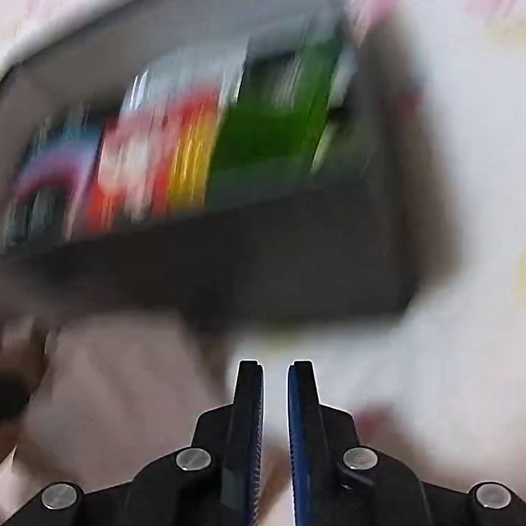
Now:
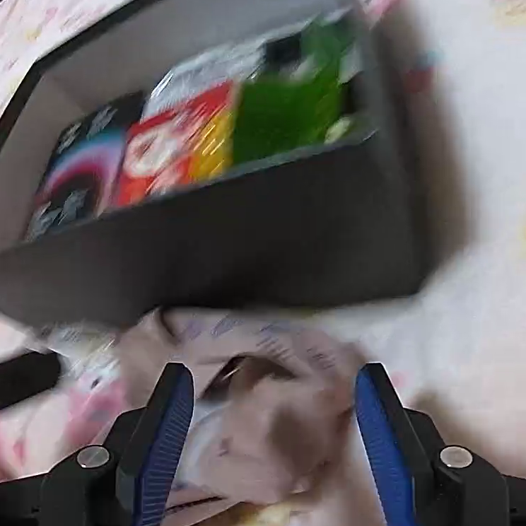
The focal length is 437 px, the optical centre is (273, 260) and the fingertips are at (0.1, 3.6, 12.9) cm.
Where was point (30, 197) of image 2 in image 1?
[0, 197]
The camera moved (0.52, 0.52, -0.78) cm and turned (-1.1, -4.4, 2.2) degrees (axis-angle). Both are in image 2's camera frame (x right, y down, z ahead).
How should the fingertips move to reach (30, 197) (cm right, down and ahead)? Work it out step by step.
Match in image 1: (0, 197)
Lens distortion: too large to triangulate
Depth: about 27.2 cm
Right of the camera: about -17.1 cm
Down from the camera: about -4.5 cm
Offset = (right, down, depth) - fingertips = (-17.1, -4.5, 27.2) - (0.1, 3.6, 12.9) = (-17.2, -8.1, 14.3) cm
Between the fingers? no
